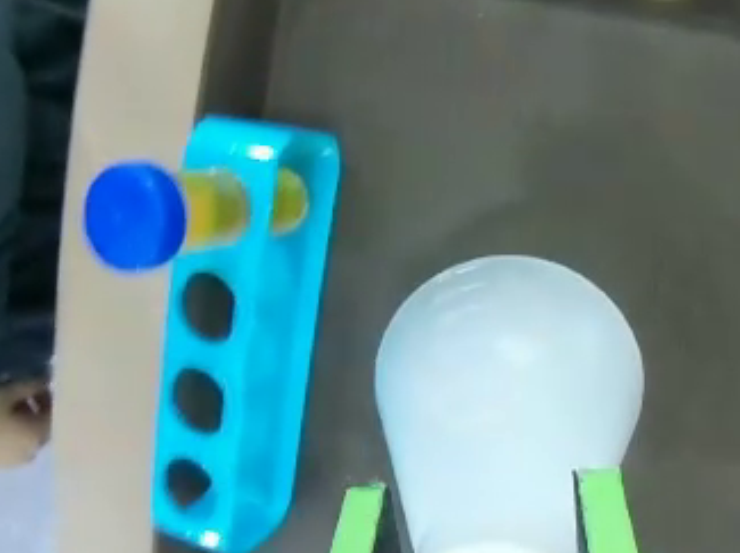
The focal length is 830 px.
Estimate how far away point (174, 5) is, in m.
0.357
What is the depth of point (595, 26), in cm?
30.1
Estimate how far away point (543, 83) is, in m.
0.311
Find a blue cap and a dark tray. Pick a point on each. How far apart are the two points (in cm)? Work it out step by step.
Blue cap: pixel (135, 199), depth ≈ 24.2 cm
Dark tray: pixel (720, 149), depth ≈ 29.4 cm
Difference in the image plane ≈ 20.3 cm
Depth difference = 29.4 - 24.2 = 5.2 cm
Distance = √(difference in the image plane² + depth difference²) = √(20.3² + 5.2²) = 21.0 cm
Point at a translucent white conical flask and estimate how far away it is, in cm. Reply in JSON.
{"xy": [508, 365], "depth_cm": 19.9}
